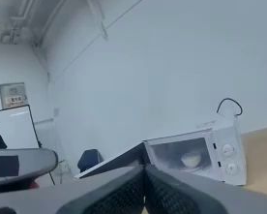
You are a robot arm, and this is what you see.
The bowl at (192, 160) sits 0.61m from the camera.
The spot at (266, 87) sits 0.69m from the camera.
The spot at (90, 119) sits 1.80m from the camera.
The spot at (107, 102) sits 1.56m from the camera.
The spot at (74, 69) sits 1.88m from the camera.
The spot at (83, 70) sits 1.74m from the camera.
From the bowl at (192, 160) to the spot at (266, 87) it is 0.67m.
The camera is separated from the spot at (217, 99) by 0.91m.
